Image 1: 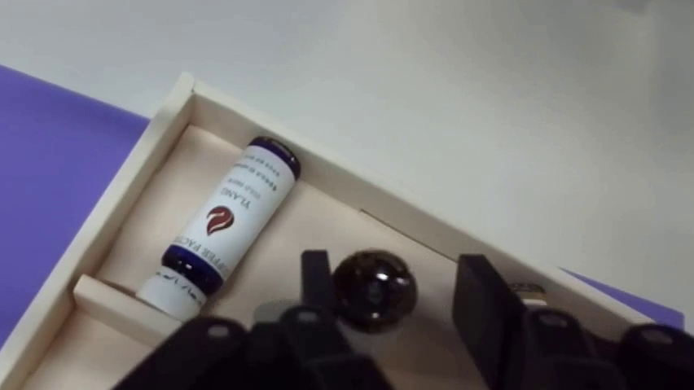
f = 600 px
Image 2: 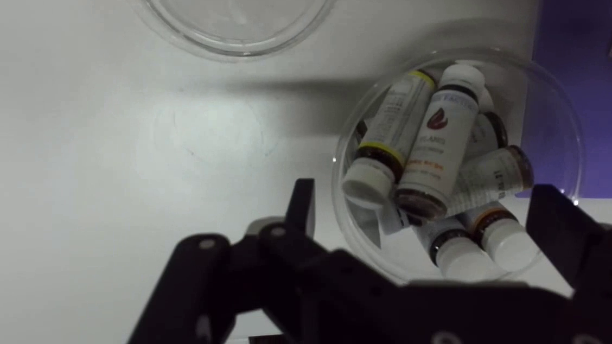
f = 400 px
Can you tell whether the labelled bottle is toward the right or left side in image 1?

left

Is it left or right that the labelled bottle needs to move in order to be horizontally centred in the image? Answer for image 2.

left

